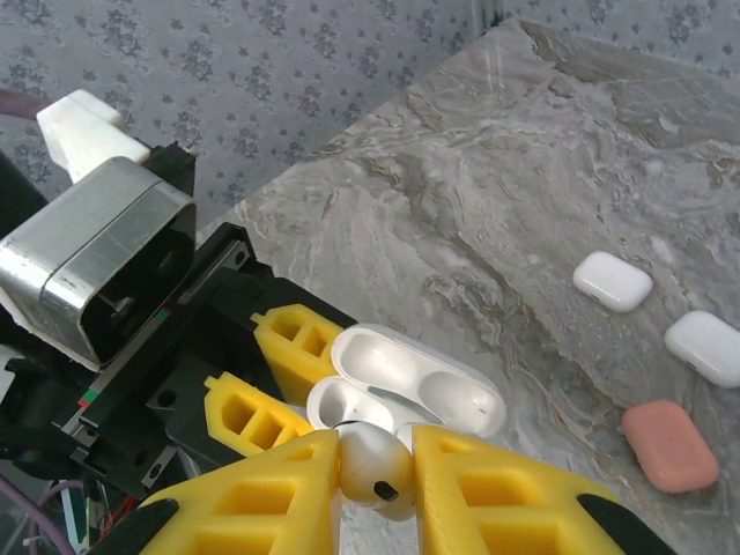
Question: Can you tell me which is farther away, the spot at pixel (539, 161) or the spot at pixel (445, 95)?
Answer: spot at pixel (445, 95)

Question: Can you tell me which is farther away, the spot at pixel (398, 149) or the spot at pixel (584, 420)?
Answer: spot at pixel (398, 149)

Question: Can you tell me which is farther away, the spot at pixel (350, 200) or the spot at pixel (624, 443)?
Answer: spot at pixel (350, 200)

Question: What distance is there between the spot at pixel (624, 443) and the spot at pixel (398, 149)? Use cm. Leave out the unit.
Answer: 43.1

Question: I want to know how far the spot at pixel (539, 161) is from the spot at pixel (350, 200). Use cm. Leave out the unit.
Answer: 23.1

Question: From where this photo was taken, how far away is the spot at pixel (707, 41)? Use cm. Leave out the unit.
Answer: 53.7

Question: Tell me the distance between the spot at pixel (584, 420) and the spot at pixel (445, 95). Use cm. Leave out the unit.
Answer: 48.4

